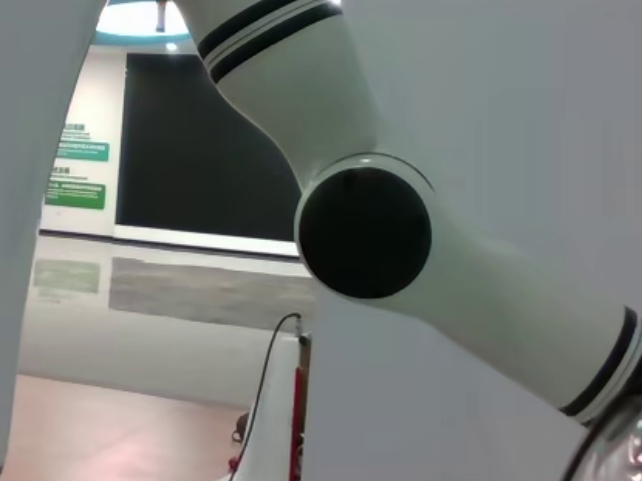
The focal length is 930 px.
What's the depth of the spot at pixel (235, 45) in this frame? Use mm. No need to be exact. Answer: 399
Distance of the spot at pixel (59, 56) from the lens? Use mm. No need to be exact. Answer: 291
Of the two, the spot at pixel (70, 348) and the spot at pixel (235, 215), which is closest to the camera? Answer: spot at pixel (70, 348)
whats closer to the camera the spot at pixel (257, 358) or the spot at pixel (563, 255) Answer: spot at pixel (563, 255)
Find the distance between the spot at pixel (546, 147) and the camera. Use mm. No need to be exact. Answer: 717
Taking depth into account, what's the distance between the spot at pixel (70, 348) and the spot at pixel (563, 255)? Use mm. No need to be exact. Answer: 2127
